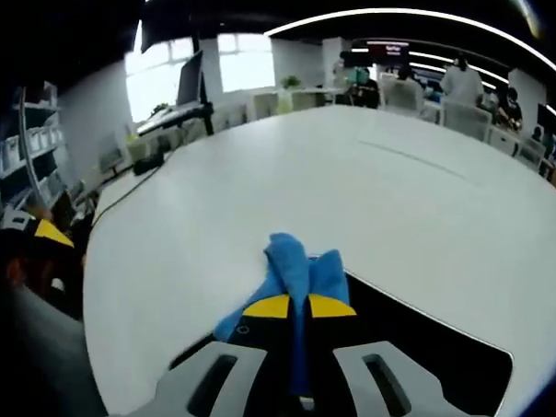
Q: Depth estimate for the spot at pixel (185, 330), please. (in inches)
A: 4.6 in
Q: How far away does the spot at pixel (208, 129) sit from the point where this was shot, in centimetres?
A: 80.6 cm
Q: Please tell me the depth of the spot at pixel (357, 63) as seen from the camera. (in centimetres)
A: 271.1 cm
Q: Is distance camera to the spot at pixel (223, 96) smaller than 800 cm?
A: yep
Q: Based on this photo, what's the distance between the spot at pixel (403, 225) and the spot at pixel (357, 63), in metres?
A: 3.982 m
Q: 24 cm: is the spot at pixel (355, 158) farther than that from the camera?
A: yep
